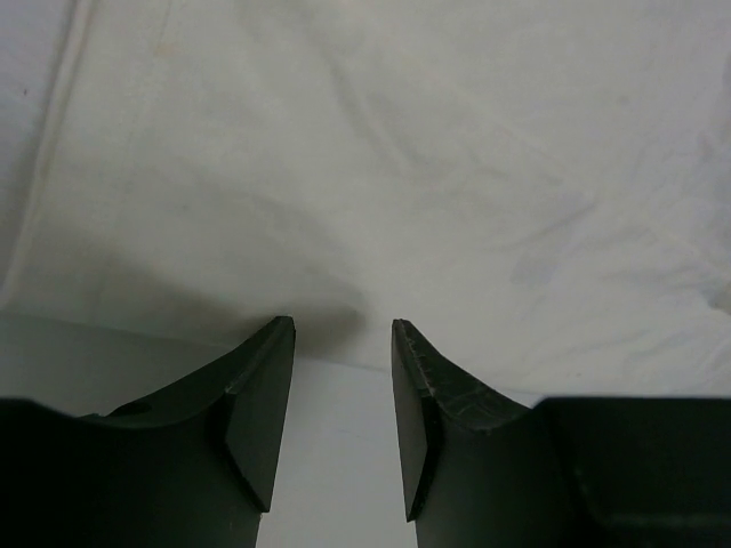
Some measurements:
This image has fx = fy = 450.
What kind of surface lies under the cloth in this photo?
It lies on a plain, smooth, pale surface.
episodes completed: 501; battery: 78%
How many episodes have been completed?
501 episodes
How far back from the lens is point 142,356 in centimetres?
Approximately 13.9 cm.
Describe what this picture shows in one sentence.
Two dark gripper fingers reach toward a slightly wrinkled, off-white piece of fabric in a dimly lit scene.
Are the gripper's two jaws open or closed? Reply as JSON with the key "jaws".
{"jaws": "open"}
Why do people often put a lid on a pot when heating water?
A lid traps heat, so the water boils faster.
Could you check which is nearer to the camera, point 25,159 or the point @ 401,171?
Point 25,159.
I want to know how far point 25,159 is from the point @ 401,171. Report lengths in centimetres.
Approximately 11.0 cm.
